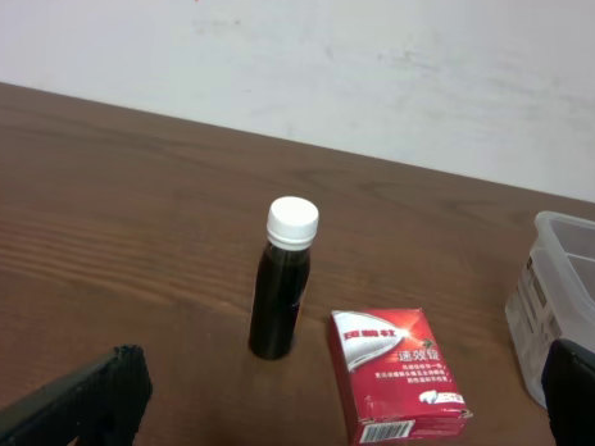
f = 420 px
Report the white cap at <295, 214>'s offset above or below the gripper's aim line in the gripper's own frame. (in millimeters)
down by 32 millimeters
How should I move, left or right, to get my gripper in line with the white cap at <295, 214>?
left
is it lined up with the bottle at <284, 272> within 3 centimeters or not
no
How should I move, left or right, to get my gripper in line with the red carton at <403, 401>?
right
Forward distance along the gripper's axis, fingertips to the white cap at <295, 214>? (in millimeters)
144 millimeters
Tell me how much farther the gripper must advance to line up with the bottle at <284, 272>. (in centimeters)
13.9 centimeters
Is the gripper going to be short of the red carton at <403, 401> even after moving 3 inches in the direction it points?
yes
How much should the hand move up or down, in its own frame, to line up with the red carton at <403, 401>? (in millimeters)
down by 133 millimeters
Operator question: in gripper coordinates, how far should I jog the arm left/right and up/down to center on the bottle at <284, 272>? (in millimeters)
left by 31 millimeters and down by 68 millimeters
